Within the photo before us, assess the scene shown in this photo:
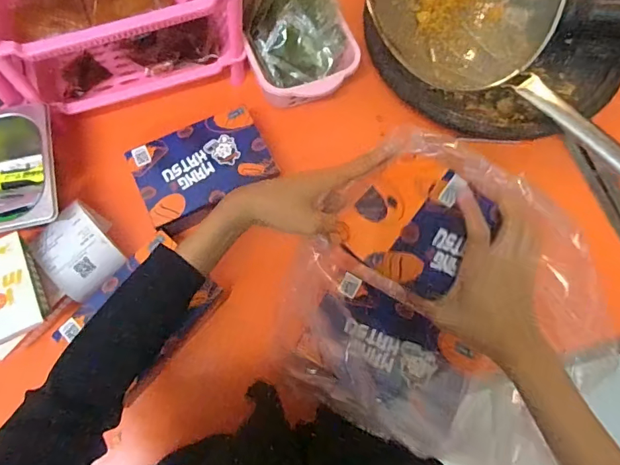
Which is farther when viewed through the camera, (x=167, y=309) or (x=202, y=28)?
(x=202, y=28)

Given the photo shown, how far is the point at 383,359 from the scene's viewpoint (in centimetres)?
54.3

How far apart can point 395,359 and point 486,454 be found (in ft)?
0.367

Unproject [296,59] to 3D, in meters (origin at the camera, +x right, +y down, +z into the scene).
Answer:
(-0.020, -0.242, 0.623)

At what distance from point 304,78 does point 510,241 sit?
341mm

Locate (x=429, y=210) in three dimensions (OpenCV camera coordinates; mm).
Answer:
(100, -22, 427)

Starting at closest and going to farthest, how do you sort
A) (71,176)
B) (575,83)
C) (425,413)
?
(425,413) < (71,176) < (575,83)

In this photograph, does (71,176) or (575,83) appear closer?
(71,176)

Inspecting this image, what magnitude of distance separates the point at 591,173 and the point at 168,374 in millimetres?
615

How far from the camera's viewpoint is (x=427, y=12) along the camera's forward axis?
0.669m

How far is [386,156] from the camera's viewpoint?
0.449 meters

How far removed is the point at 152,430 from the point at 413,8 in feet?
2.124

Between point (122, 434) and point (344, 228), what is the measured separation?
0.348m

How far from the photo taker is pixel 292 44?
61.4cm

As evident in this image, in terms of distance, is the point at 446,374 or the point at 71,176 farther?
the point at 71,176

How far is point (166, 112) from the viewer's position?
0.655 m

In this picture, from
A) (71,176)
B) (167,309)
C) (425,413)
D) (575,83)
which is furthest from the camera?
(575,83)

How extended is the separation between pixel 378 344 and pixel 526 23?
1.707 feet

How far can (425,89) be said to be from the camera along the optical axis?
65.4 cm

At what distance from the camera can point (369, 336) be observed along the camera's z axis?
54.8 cm

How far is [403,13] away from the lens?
647mm

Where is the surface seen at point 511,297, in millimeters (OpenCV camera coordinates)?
(169, 53, 448)

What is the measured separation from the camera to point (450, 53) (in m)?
0.680
